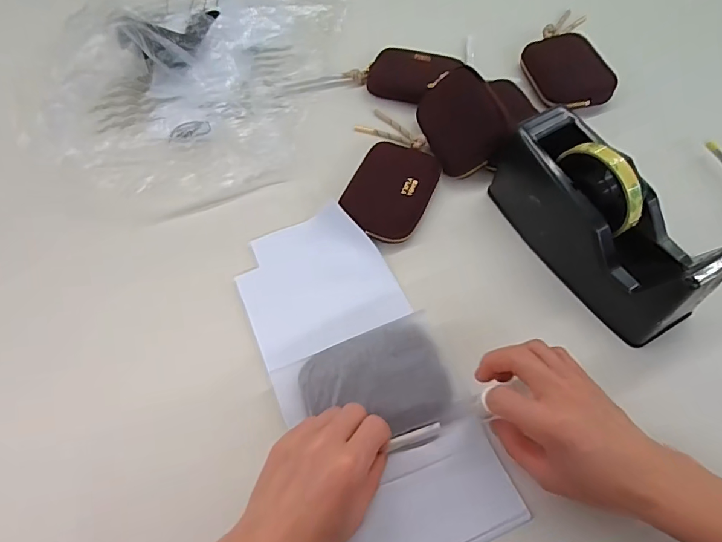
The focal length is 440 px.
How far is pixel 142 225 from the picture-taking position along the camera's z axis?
471mm

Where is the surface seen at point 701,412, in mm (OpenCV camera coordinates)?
(260, 108, 339)

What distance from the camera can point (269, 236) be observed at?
1.485 ft

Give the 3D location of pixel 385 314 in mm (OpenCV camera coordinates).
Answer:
(22, 39, 400)

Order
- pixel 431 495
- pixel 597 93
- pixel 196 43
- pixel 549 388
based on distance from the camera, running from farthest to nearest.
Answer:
pixel 196 43
pixel 597 93
pixel 431 495
pixel 549 388

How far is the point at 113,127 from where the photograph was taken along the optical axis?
53.8 centimetres

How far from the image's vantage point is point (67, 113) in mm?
532

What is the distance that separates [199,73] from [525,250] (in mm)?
446

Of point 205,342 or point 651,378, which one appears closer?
point 651,378

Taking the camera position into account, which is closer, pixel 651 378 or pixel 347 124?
pixel 651 378

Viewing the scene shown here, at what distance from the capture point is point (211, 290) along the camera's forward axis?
43.4 centimetres

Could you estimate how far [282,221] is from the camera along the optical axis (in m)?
0.460

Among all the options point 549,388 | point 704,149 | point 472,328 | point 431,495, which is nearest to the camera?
point 549,388

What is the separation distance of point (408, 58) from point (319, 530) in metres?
0.504

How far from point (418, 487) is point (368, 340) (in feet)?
0.390

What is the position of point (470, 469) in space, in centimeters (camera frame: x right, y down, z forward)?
(8.5, 15.3, 34.3)

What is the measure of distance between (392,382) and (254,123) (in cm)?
34.5

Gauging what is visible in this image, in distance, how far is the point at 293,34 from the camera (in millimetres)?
616

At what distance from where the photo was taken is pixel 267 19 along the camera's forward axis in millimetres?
620

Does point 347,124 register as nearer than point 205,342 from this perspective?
No

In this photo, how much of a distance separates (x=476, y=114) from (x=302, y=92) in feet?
0.741

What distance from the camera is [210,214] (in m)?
0.472

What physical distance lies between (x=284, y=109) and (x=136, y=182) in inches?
7.59
